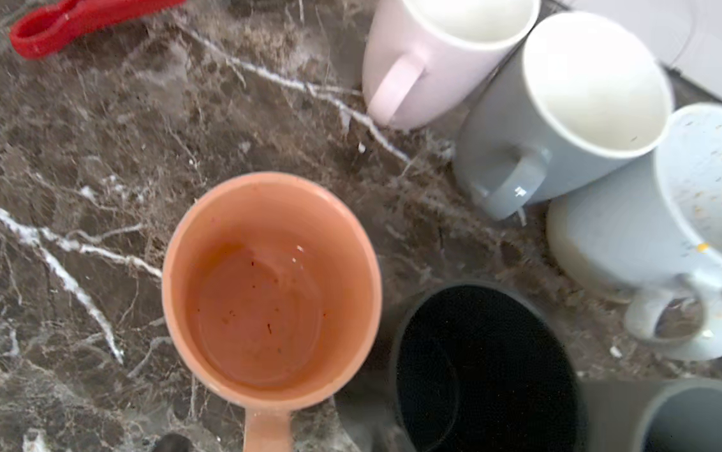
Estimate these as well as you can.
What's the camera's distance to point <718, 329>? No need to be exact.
Estimated at 23 centimetres.
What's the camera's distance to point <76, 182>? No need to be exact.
Estimated at 24 centimetres.
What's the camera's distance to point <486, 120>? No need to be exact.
Estimated at 26 centimetres.
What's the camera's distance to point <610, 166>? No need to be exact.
Estimated at 24 centimetres.
